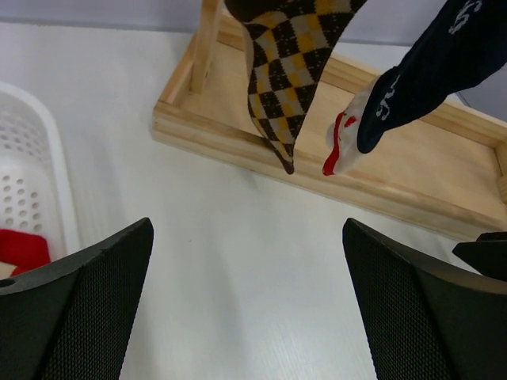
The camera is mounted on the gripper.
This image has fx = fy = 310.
Is the red sock at (20,249) still farther away than 2cm along the line the tool tip is pointing?
[A] No
[B] Yes
Answer:
B
how much do we shift the wrist sideways to center the fingers on the argyle sock at (288,71)
[A] left by 3cm
[B] right by 3cm
Answer:
B
How far in front of the tool tip does the navy sock at (428,62) sit along the gripper's pointing direction, ignoring sideways offset?
[A] 26cm
[B] 17cm
[C] 11cm
[D] 8cm
Answer:
D
Is the cream sock at (345,142) rightward of where the gripper currently is?
[A] Yes
[B] No
Answer:
A
depth of the argyle sock at (288,71)
[A] 7cm
[B] 16cm
[C] 11cm
[D] 24cm
Answer:
D
